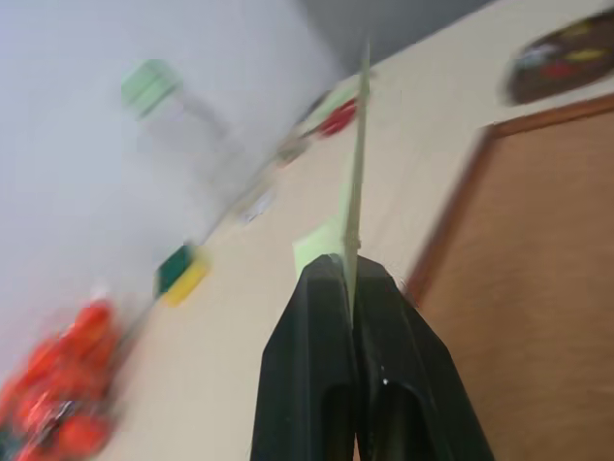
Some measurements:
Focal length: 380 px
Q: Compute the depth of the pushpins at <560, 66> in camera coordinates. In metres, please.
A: 0.336 meters.
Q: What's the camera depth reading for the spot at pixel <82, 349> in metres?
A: 0.514 meters.
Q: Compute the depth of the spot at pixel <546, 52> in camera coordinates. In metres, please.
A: 0.365 meters.
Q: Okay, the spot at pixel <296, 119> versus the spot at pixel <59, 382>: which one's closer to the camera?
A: The spot at pixel <59, 382>.
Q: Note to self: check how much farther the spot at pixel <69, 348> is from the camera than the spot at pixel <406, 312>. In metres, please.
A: 0.433 meters.
